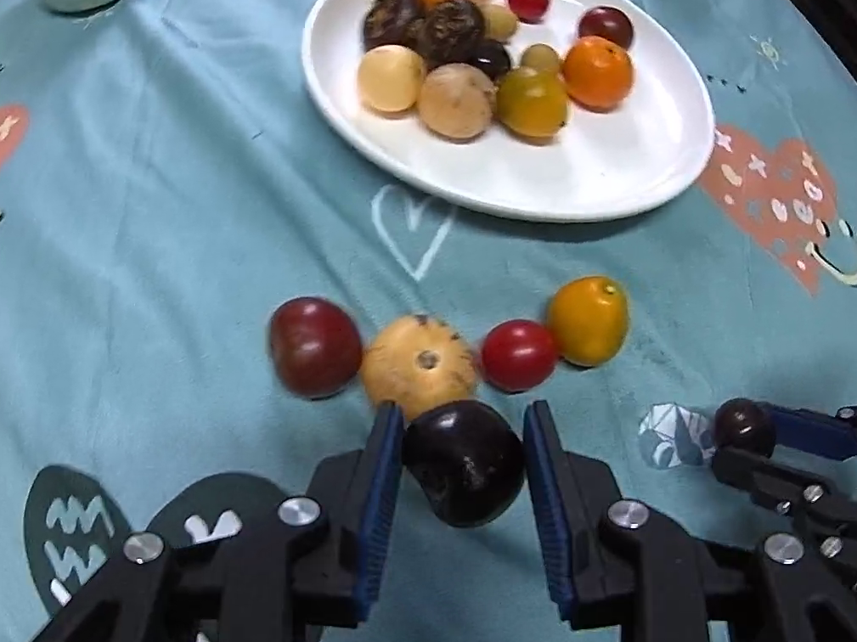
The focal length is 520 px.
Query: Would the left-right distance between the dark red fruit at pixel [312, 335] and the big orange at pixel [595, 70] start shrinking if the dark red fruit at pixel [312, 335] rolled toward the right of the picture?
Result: yes
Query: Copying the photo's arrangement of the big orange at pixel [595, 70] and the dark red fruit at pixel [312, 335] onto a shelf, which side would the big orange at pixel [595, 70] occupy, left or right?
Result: right
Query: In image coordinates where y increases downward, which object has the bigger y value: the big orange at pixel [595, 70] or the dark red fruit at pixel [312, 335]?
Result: the dark red fruit
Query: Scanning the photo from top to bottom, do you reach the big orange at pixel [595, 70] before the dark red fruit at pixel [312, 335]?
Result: yes
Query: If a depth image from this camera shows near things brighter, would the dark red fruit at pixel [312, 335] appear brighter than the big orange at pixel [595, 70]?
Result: yes
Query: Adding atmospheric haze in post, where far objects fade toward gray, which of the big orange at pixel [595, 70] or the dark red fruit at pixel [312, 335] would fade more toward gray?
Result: the big orange
